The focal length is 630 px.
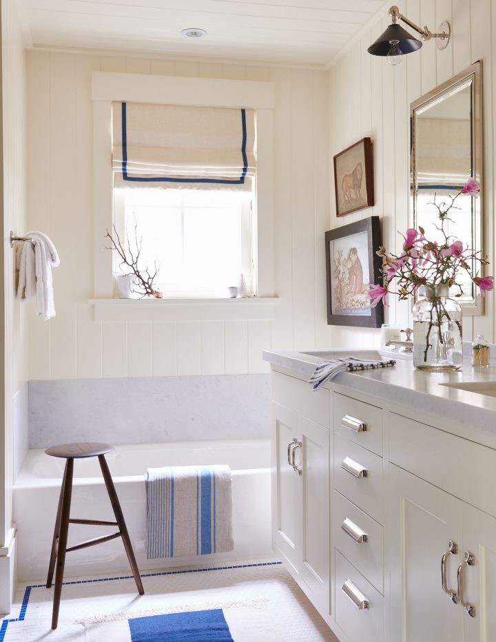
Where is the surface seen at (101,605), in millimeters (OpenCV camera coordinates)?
(-562, 1091, 2412)

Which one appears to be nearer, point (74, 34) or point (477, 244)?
point (477, 244)

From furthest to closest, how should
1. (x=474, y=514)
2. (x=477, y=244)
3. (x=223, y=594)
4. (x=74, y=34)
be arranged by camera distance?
(x=74, y=34), (x=223, y=594), (x=477, y=244), (x=474, y=514)

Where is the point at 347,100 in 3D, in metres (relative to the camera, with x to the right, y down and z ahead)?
(0.52, -1.15, 3.28)

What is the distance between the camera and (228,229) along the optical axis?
3.51 metres

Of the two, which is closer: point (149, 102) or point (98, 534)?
point (98, 534)

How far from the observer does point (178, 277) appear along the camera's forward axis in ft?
11.3

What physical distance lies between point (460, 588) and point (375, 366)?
74cm

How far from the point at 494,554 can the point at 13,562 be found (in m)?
2.02

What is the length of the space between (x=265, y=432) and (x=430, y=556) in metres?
2.19

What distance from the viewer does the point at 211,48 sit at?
3256 millimetres

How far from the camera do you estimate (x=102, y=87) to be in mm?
3260

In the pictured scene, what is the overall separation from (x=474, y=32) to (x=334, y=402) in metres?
1.33

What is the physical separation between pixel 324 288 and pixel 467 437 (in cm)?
240

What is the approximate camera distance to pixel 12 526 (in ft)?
8.49

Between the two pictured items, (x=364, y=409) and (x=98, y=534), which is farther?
(x=98, y=534)

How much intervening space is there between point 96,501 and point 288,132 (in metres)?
2.19

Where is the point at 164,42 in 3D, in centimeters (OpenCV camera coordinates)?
(-42, -141, 318)

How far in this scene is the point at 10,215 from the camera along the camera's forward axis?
2629 mm

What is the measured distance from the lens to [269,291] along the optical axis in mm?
3465

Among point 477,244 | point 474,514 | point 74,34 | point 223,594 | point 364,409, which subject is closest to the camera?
point 474,514

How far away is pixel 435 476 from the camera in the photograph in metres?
1.31

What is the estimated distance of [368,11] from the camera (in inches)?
112
